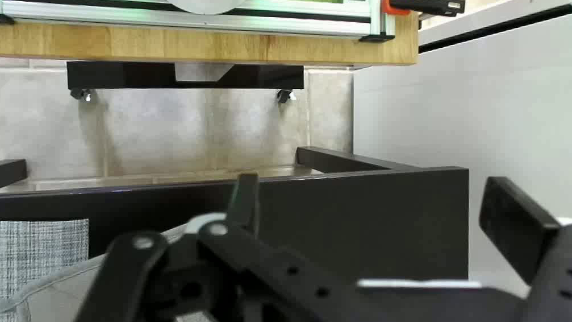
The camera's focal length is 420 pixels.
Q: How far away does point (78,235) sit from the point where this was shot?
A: Maybe 0.504 m.
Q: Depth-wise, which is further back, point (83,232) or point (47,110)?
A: The more distant is point (47,110).
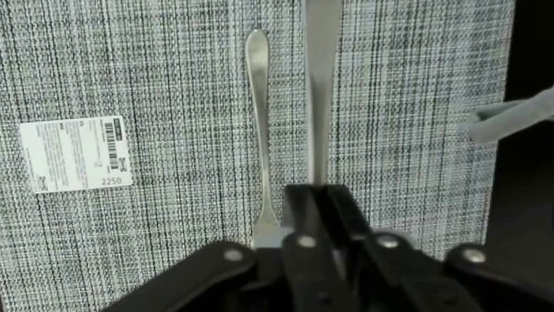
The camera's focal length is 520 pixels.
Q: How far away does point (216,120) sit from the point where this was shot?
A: Maybe 0.312 m.
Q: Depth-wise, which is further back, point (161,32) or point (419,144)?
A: The more distant is point (419,144).
